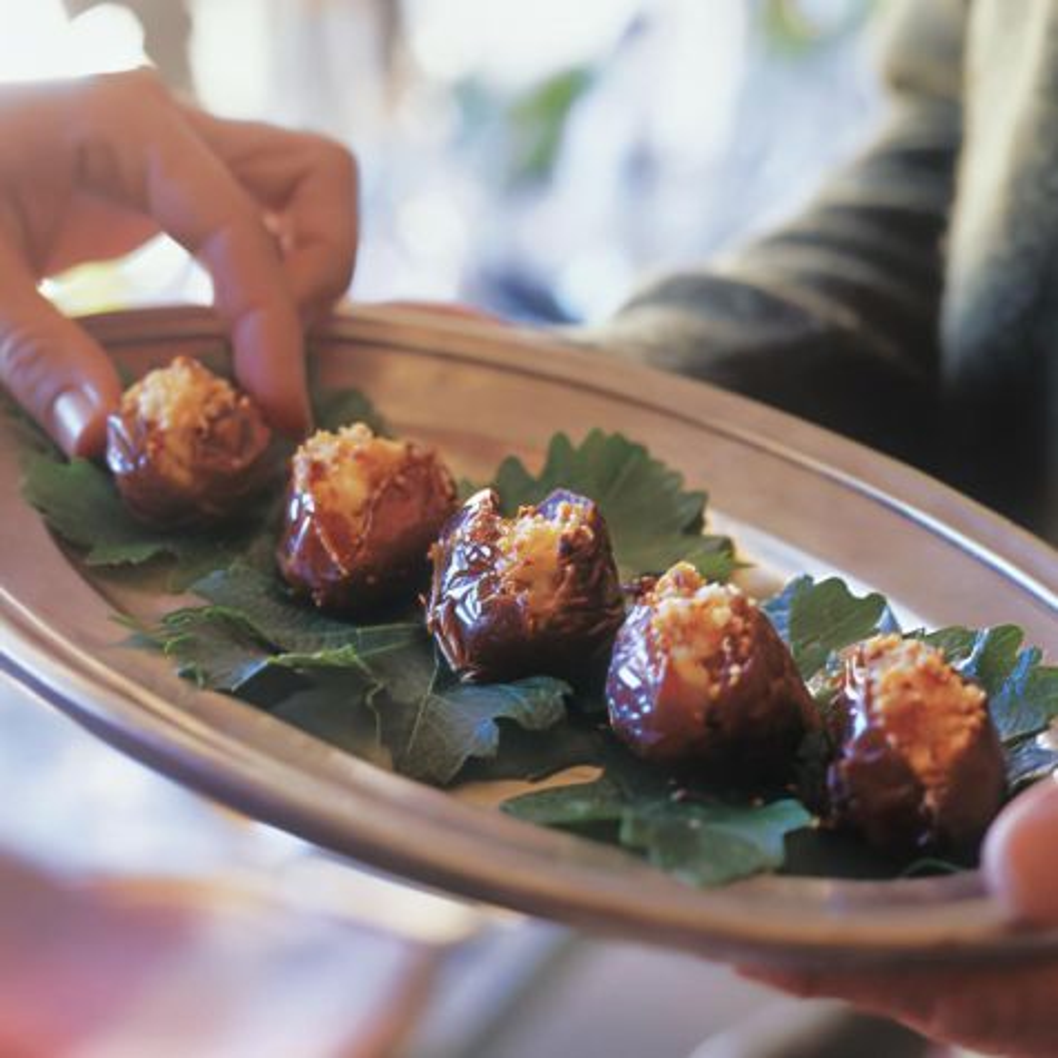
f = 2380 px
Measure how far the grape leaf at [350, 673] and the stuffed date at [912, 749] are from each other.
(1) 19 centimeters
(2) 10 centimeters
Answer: (2)
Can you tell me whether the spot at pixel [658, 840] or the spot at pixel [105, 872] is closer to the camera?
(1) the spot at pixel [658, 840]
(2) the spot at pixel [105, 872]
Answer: (1)
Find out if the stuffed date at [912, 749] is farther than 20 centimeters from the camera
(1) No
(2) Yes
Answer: (2)
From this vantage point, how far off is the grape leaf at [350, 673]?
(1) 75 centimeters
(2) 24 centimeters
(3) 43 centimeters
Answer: (3)
